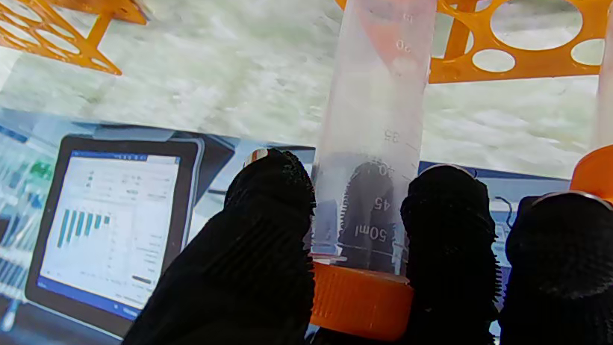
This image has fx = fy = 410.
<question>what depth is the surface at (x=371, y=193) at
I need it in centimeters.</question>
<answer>About 11.2 cm.</answer>
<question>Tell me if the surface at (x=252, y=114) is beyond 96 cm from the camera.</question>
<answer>No.</answer>
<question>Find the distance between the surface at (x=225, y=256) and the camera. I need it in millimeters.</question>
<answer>About 75 mm.</answer>
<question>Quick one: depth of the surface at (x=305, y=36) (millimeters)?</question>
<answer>About 290 mm.</answer>
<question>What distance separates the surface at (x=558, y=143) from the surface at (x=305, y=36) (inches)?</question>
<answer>About 8.2 in.</answer>
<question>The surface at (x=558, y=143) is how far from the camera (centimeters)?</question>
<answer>About 30.2 cm.</answer>
